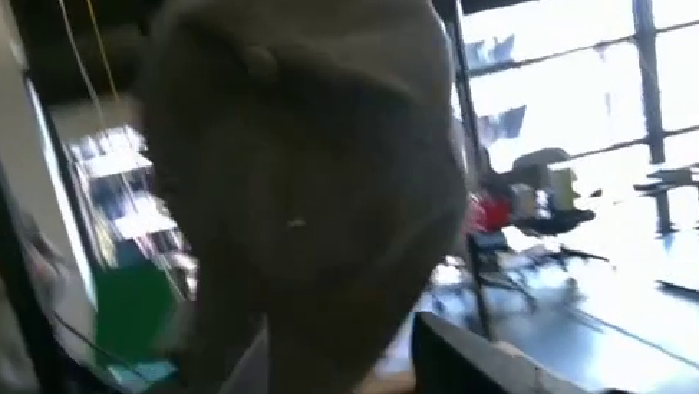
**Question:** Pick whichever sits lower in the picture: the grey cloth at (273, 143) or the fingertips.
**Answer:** the fingertips

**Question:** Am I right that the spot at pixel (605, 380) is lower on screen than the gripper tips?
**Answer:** yes

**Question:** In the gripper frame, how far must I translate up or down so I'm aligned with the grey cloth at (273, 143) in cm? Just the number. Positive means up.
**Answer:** 3.8

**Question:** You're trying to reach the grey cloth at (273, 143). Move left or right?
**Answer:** left

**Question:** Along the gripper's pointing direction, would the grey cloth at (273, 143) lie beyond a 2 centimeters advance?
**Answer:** yes

